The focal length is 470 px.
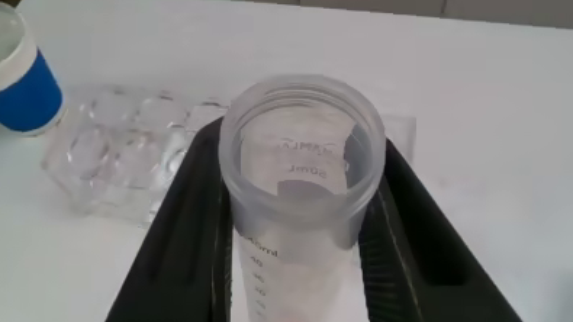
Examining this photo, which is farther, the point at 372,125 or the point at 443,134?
the point at 443,134

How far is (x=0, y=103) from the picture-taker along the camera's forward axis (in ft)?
1.16

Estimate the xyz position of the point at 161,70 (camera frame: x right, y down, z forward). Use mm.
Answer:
(-119, -87, 438)

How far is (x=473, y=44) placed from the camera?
1.408ft

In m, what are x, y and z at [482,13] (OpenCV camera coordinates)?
(0.472, -0.357, 1.174)

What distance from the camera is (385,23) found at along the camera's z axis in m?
0.45

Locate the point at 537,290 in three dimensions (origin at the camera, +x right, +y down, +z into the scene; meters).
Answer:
(0.162, 0.084, 0.319)

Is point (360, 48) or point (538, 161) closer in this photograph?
point (538, 161)

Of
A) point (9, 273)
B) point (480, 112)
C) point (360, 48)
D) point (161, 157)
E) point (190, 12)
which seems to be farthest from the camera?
point (190, 12)

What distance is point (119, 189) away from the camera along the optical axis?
1.035ft

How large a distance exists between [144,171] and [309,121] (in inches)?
8.89

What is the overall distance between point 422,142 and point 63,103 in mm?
323

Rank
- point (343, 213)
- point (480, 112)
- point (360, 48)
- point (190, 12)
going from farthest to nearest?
point (190, 12), point (360, 48), point (480, 112), point (343, 213)

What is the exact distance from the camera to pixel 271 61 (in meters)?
0.43

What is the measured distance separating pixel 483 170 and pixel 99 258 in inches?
11.70

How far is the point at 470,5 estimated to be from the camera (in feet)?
3.88

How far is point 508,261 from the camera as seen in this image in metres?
0.33

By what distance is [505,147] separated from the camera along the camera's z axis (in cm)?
37.5

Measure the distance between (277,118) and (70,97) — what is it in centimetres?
38.1

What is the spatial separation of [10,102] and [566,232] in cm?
42.5

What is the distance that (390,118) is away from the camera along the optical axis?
0.39 metres

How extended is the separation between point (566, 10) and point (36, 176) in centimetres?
105.1

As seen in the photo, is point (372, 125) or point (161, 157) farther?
point (161, 157)
